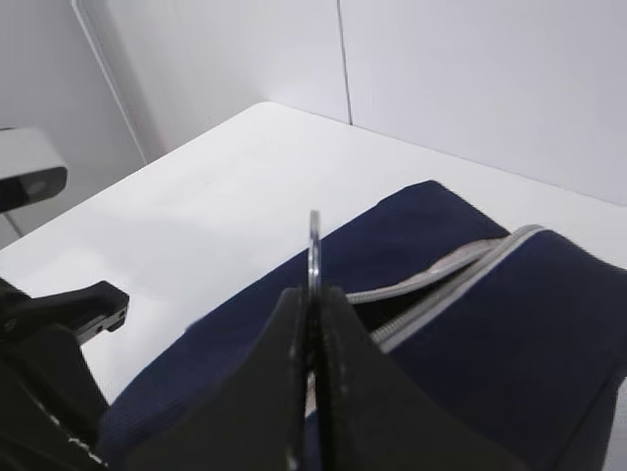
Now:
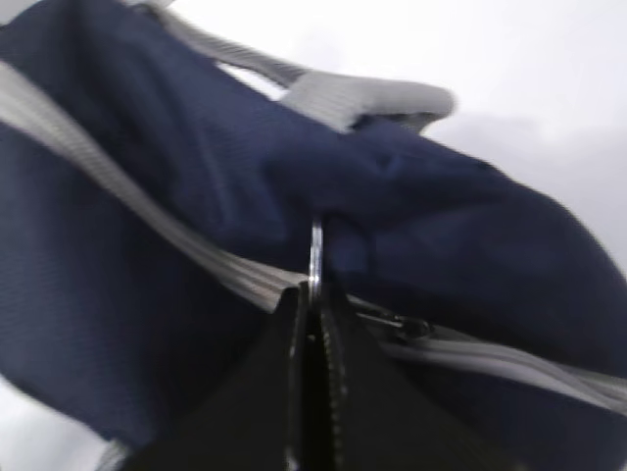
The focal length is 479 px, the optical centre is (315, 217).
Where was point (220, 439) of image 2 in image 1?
on the gripper
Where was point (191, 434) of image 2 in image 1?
on the gripper
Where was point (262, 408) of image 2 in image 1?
on the gripper
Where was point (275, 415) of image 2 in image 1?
on the gripper
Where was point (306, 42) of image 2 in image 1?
[302, 192]
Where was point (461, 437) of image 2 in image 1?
on the gripper
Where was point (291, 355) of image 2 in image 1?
on the gripper
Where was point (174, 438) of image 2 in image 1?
on the gripper
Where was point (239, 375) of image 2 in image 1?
on the gripper
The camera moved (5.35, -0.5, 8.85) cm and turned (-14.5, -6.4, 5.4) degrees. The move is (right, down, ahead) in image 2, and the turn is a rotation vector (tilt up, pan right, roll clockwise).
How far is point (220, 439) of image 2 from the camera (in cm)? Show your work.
Match in image 1: it moves with the camera, so can't triangulate
Depth ≈ 6.2 cm
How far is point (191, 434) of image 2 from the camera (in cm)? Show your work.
Match in image 1: it moves with the camera, so can't triangulate
Depth ≈ 6.3 cm
